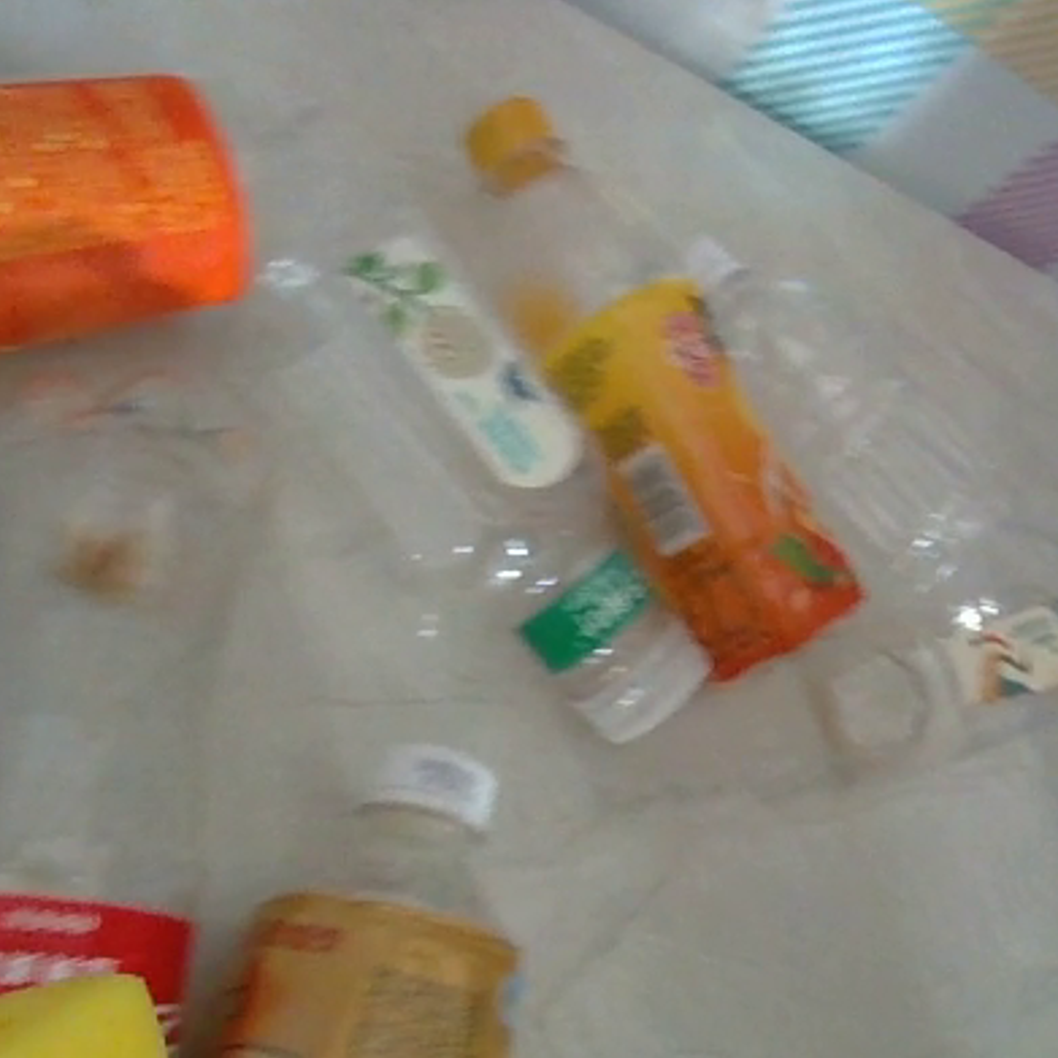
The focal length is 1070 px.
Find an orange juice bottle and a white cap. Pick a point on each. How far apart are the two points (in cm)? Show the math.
Orange juice bottle: pixel (599, 299), depth ≈ 33.6 cm
White cap: pixel (442, 780), depth ≈ 25.8 cm
Gap across the image ≈ 14.5 cm
Depth gap = 33.6 - 25.8 = 7.8 cm
Total distance = √(gap across the image² + depth gap²) = √(14.5² + 7.8²) = 16.5 cm
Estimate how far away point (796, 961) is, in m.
0.36
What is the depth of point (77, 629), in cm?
26.1
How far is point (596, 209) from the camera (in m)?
0.35
